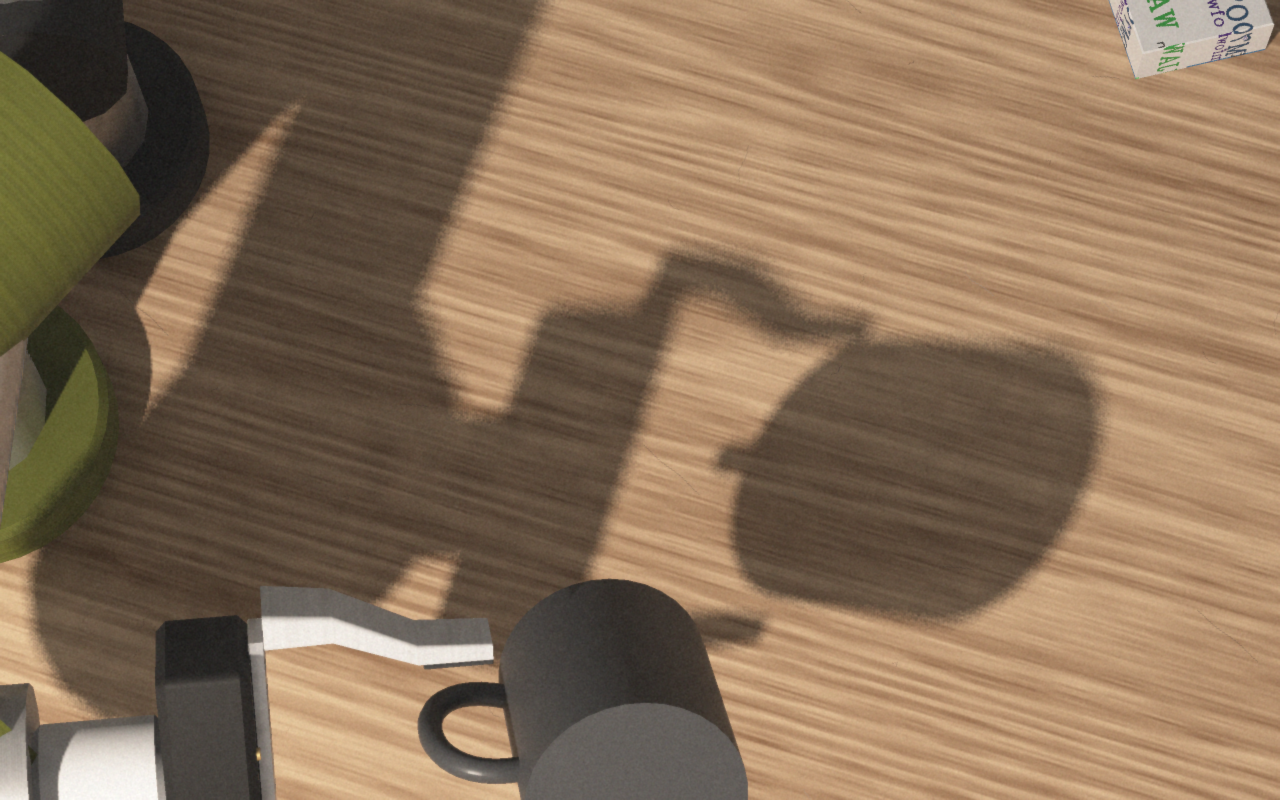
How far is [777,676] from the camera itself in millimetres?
1388

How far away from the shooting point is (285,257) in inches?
57.97

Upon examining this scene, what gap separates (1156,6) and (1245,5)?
0.044m

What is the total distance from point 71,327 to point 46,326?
0.040ft

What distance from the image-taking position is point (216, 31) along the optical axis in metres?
1.520

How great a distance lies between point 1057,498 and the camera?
141.8 centimetres

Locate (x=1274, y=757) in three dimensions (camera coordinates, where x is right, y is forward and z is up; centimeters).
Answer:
(29.3, 136.9, -16.5)

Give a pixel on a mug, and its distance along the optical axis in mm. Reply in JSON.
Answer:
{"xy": [600, 703], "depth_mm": 1124}

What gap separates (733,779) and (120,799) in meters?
0.236

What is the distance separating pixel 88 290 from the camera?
1468 mm

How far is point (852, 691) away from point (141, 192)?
42.2 centimetres

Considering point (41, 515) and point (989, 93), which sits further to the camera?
point (989, 93)

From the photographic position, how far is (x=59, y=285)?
1.088 metres

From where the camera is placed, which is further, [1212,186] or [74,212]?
[1212,186]

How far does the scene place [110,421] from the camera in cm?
141.7

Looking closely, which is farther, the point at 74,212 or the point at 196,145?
the point at 196,145

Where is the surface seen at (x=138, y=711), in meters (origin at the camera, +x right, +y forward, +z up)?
(-0.235, 1.388, -0.146)

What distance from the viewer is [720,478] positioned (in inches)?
56.10
